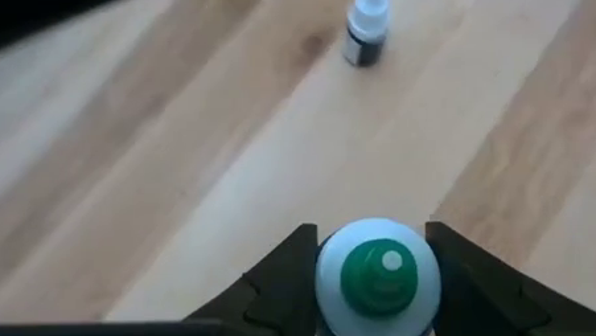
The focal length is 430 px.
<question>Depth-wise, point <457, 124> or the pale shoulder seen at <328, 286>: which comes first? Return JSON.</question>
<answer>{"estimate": "pale shoulder seen at <328, 286>"}</answer>
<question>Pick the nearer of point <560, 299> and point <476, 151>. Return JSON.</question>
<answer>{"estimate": "point <560, 299>"}</answer>
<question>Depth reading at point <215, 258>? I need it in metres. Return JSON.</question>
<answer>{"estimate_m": 0.198}</answer>
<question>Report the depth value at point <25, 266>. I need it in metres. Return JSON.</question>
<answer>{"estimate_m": 0.201}</answer>
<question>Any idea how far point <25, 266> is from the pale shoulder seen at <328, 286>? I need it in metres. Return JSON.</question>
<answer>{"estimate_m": 0.173}</answer>
